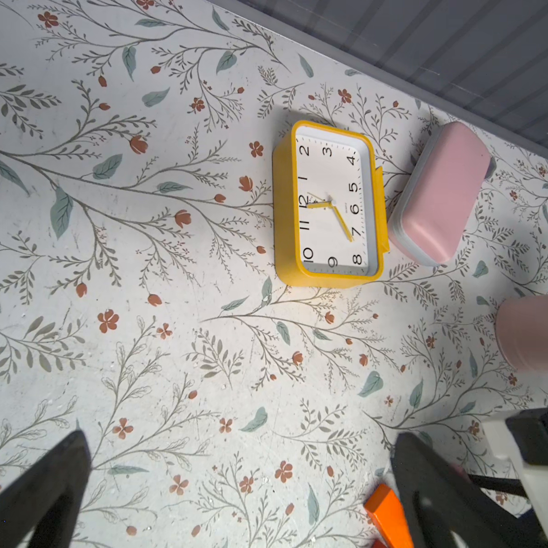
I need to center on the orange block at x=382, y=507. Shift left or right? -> Right
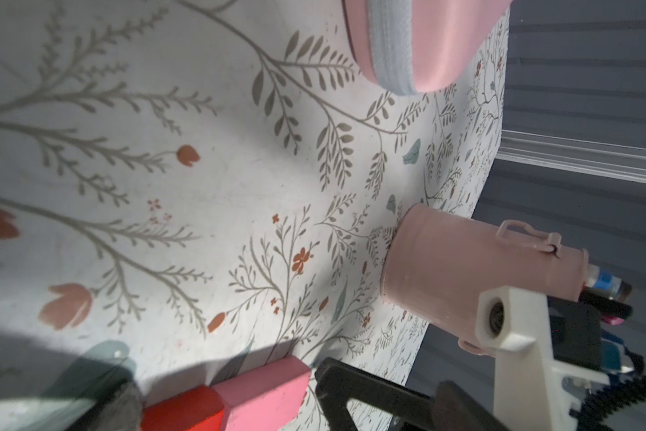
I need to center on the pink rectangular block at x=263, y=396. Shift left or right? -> Left
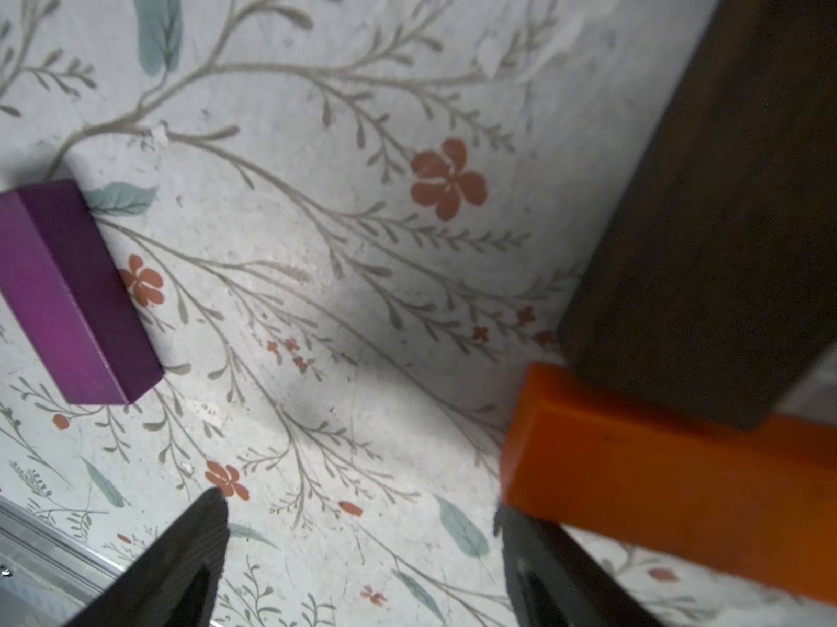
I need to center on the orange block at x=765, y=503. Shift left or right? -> Right
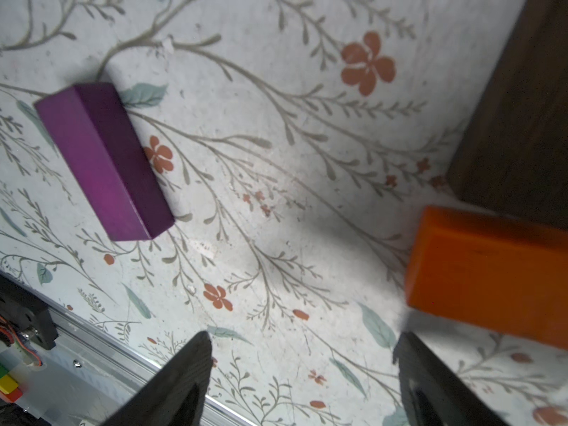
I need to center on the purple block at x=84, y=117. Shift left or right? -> Left
